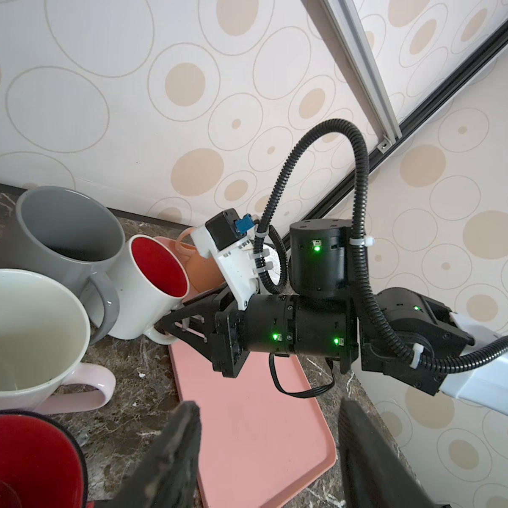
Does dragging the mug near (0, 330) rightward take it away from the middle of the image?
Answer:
No.
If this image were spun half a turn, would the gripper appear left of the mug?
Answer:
Yes.
